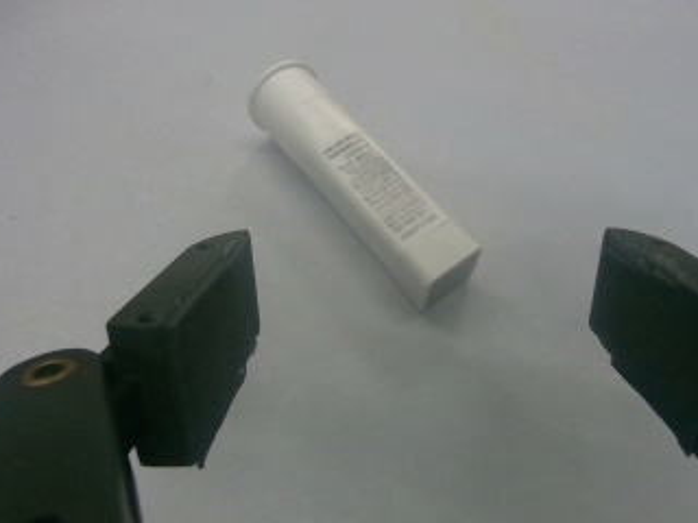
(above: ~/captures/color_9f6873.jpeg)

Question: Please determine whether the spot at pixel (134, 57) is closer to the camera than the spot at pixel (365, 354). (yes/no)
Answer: no

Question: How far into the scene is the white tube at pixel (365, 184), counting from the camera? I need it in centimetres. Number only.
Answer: 13.2

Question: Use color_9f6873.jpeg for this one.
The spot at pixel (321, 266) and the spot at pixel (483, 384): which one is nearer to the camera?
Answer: spot at pixel (483, 384)

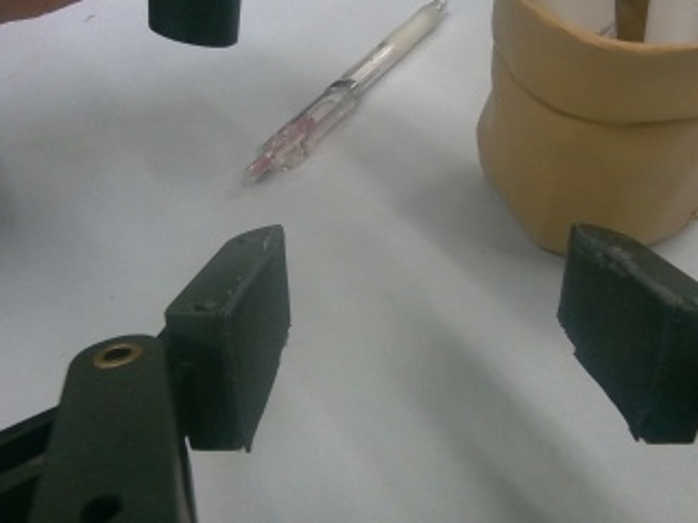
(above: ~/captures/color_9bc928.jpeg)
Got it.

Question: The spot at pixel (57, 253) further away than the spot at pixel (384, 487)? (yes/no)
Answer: yes

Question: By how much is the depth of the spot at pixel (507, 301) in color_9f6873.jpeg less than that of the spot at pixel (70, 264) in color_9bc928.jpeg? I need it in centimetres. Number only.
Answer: 5.0

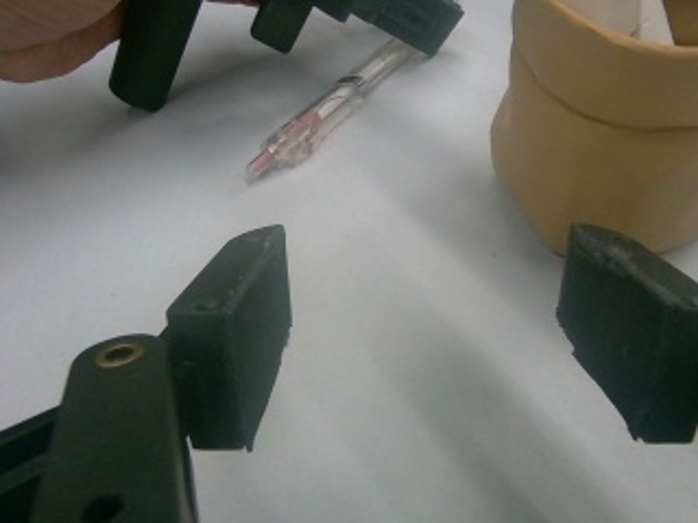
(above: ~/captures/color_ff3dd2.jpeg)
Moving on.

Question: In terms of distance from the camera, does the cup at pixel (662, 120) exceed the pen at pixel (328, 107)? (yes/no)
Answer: no

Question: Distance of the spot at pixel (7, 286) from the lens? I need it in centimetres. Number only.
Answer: 17.6

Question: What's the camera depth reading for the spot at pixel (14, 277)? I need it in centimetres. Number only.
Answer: 17.8

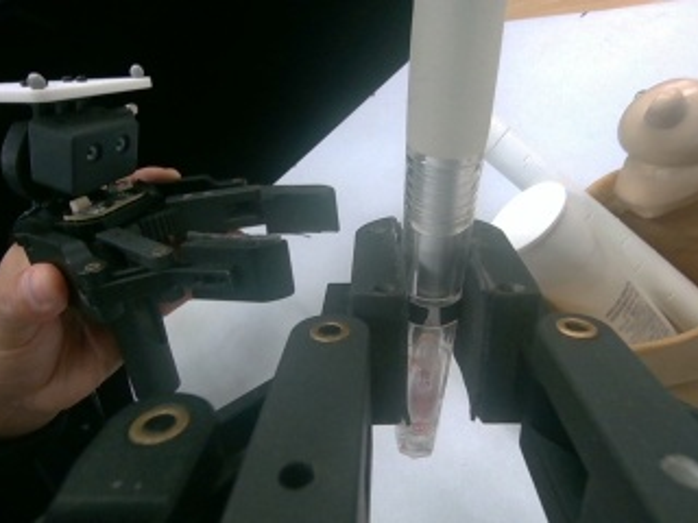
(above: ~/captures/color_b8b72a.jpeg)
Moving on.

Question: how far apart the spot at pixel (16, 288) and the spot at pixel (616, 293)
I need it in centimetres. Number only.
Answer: 21.5

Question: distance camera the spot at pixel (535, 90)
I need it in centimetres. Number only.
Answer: 35.8

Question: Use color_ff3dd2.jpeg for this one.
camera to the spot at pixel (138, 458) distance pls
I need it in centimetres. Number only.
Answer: 5.3

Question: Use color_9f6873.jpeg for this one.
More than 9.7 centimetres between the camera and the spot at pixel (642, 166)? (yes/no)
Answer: yes

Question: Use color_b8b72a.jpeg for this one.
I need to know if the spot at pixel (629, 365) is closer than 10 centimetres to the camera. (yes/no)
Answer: yes

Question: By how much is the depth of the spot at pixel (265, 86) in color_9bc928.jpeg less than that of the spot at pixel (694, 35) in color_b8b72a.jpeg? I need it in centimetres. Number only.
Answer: 6.1

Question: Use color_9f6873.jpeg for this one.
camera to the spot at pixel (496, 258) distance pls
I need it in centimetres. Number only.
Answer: 14.2

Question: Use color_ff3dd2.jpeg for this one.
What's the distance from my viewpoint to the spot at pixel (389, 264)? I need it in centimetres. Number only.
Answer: 15.8

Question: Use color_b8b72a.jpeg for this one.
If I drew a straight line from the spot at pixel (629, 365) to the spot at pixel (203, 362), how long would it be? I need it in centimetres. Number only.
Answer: 33.4

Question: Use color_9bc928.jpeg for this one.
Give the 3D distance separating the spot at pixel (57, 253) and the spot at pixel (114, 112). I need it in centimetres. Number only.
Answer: 8.4

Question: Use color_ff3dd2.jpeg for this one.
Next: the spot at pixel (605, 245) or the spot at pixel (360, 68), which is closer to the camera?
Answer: spot at pixel (605, 245)

